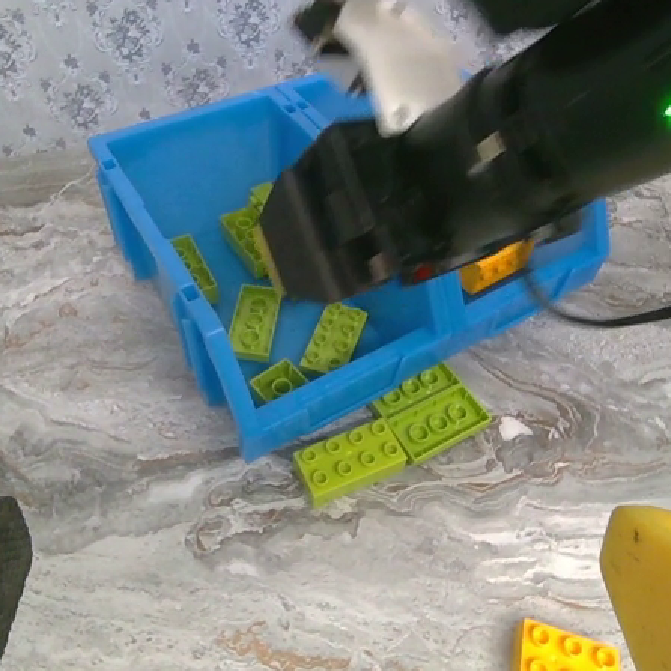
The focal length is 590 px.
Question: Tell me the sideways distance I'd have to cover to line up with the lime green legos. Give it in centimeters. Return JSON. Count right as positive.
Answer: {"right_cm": -3.8}

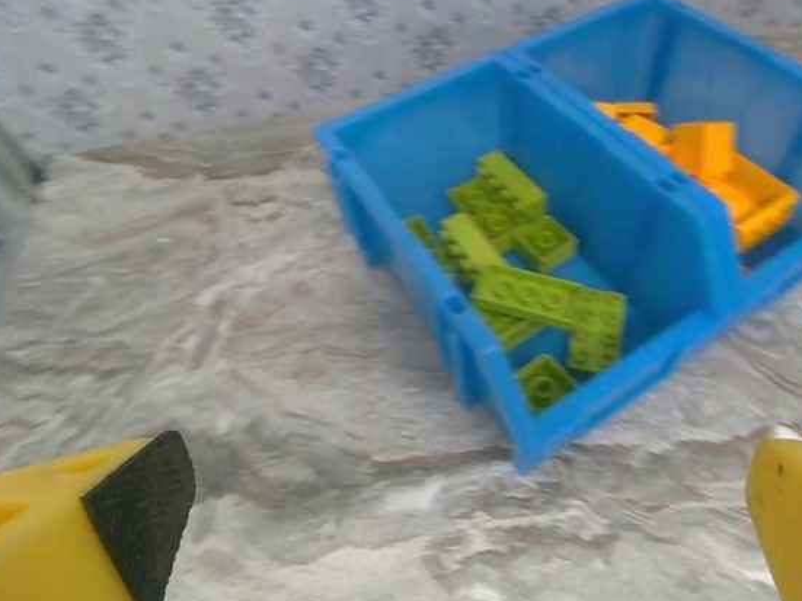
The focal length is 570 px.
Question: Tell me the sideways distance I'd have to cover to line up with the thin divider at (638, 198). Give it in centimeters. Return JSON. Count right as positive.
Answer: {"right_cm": 10.2}

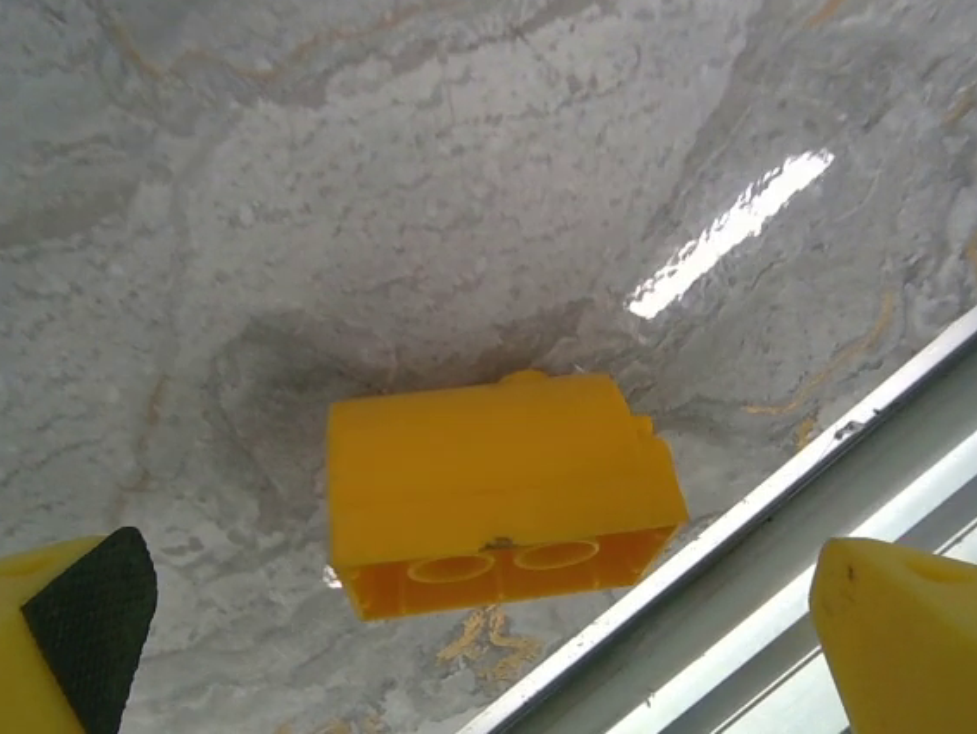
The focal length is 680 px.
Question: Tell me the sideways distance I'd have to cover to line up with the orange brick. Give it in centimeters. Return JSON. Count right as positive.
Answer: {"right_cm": 0.3}

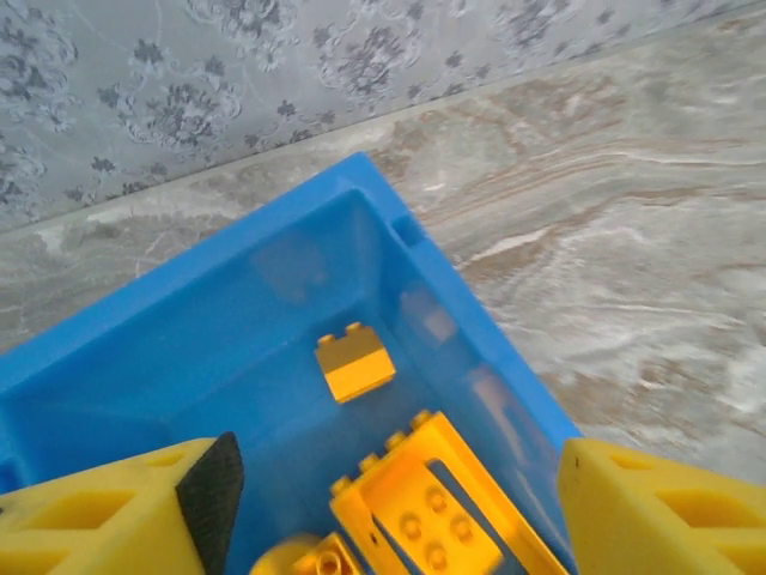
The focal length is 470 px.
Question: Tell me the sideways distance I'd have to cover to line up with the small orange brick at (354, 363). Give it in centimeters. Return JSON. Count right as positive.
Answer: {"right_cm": -1.9}

